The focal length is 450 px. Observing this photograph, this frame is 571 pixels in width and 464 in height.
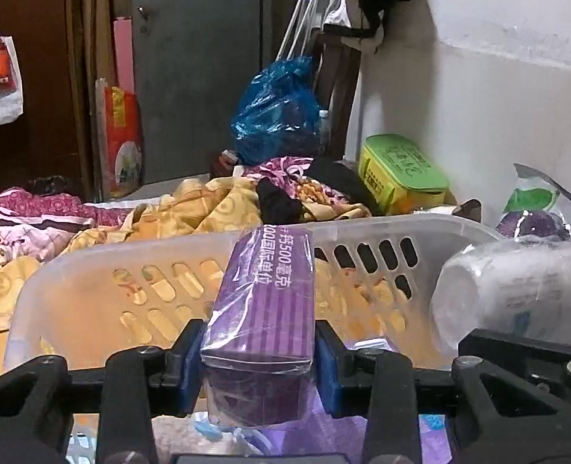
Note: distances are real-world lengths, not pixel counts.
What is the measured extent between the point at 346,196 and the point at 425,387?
1.089 meters

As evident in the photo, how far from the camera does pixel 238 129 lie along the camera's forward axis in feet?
4.852

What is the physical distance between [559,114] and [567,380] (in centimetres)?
89.1

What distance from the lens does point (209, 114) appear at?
2584 mm

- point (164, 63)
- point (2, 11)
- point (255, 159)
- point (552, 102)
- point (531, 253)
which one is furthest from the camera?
point (164, 63)

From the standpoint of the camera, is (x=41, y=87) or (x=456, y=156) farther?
(x=41, y=87)

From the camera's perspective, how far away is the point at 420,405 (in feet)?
0.310

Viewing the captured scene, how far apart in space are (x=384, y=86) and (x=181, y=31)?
144.9cm

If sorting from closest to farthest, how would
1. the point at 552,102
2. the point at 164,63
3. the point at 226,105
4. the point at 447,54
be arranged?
the point at 552,102
the point at 447,54
the point at 164,63
the point at 226,105

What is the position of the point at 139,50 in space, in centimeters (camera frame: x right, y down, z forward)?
(-80.4, -101.6, 226.4)

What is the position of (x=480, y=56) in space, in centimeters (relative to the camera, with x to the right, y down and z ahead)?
(48.9, -42.8, 97.5)

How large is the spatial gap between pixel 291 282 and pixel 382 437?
3.16 inches

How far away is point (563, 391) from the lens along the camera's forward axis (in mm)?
108

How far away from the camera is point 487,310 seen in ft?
0.488

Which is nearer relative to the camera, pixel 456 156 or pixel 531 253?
pixel 531 253

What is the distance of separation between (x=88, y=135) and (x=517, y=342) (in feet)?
7.963

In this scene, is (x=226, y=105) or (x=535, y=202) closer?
(x=535, y=202)

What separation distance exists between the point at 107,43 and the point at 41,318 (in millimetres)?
2465

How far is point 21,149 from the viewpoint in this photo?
1.977 meters

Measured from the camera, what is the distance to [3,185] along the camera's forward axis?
79.18 inches

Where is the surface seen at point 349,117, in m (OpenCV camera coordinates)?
(0.244, -0.428, 1.641)

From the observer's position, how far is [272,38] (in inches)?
99.74

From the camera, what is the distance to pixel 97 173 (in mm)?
2321
